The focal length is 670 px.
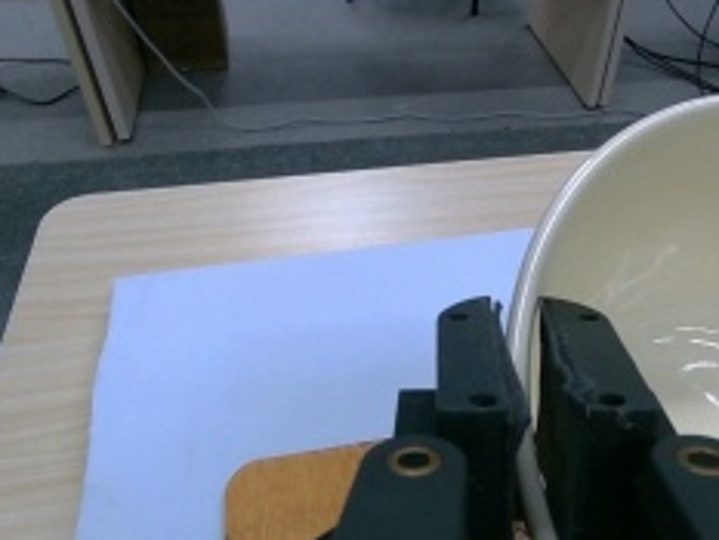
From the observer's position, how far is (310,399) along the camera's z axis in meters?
0.277

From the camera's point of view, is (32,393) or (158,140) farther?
(158,140)

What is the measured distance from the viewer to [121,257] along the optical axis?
0.379m

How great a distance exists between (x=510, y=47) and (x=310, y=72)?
0.620 metres

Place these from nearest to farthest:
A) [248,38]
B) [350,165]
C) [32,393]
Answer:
[32,393] < [350,165] < [248,38]

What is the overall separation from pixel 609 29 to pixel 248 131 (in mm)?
934

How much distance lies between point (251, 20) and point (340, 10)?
0.937 ft

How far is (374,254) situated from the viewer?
13.47 inches

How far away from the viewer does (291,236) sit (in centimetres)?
38.6

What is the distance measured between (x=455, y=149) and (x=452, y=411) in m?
1.612

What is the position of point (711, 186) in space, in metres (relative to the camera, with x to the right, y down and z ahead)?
(0.065, -0.016, 0.117)

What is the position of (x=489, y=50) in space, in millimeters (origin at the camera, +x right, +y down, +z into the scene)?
(399, -667, 2040)

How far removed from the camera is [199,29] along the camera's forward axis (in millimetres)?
1894

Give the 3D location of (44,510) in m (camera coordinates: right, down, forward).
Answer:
(-0.119, 0.092, 0.270)

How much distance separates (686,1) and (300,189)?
2.316m

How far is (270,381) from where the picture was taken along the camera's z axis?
0.938 feet

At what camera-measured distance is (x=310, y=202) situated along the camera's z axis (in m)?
0.408

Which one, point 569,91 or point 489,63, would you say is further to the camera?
point 489,63

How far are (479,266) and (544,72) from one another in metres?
1.771

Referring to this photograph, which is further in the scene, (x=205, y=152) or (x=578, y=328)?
(x=205, y=152)

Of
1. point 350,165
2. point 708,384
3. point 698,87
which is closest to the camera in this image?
point 708,384

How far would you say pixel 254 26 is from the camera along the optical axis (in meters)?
2.180

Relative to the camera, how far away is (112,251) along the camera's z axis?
38.2cm
